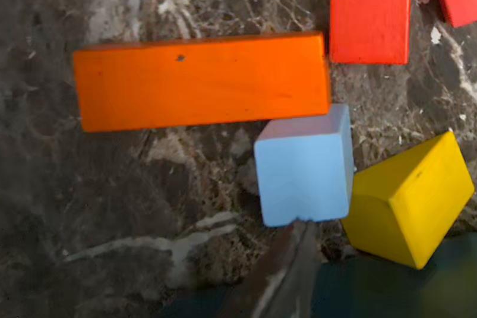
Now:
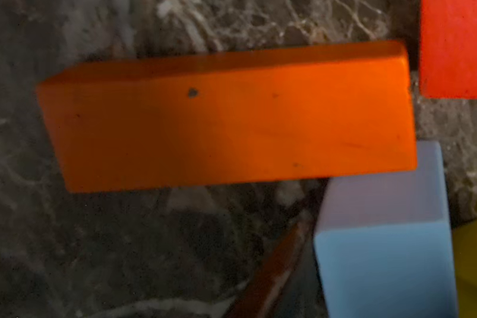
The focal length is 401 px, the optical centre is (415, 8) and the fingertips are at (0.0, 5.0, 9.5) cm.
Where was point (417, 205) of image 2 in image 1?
[324, 129]
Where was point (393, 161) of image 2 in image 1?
[312, 108]
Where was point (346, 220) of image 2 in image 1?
[278, 134]
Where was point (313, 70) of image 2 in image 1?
[261, 43]
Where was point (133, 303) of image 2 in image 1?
[111, 241]
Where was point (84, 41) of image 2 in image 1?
[104, 29]
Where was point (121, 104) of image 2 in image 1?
[130, 66]
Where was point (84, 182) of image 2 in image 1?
[97, 123]
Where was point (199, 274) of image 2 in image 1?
[166, 214]
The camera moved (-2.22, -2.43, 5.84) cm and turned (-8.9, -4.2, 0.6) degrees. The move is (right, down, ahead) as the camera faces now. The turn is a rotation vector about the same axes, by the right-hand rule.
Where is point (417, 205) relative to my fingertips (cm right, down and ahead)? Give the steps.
Match in image 1: (324, 129)
Lens distortion: small
With the camera's turn undone = (324, 129) rotated by (8.9, 4.2, -0.6) degrees = (358, 63)
Disparity in y = 63 − 205 = -142 px
Pixels from centre = 63 − 8 = 55 px
Depth = (focal length × move down − pixels from centre × move ahead) ÷ disparity = (401 × (-2.43) − 55 × 5.84) ÷ (-142) = (-974.43 − 321.2) ÷ (-142) = -1295.63 ÷ (-142) = 9.1 cm
Right of the camera ≈ 0.0 cm
Down from the camera ≈ 4.2 cm
From the fingertips = (right, down, depth) − fingertips = (0.0, 4.2, 9.1) − (0.0, 5.0, 9.5) = (0.0, -0.8, -0.4) cm
Between the fingers? yes
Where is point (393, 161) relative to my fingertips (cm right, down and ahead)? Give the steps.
Match in image 1: (312, 108)
Lens distortion: small
With the camera's turn undone = (312, 108) rotated by (8.9, 4.2, -0.6) degrees = (346, 44)
Disparity in y = 44 − 161 = -117 px
Pixels from centre = 44 − 8 = 36 px
Depth = (focal length × move down − pixels from centre × move ahead) ÷ disparity = (401 × (-2.43) − 36 × 5.84) ÷ (-117) = (-974.43 − 210.24) ÷ (-117) = -1184.67 ÷ (-117) = 10.1 cm
Right of the camera ≈ -0.6 cm
Down from the camera ≈ 3.6 cm
From the fingertips = (right, down, depth) − fingertips = (-0.6, 3.6, 10.1) − (0.0, 5.0, 9.5) = (-0.6, -1.4, 0.6) cm
Between the fingers? maybe
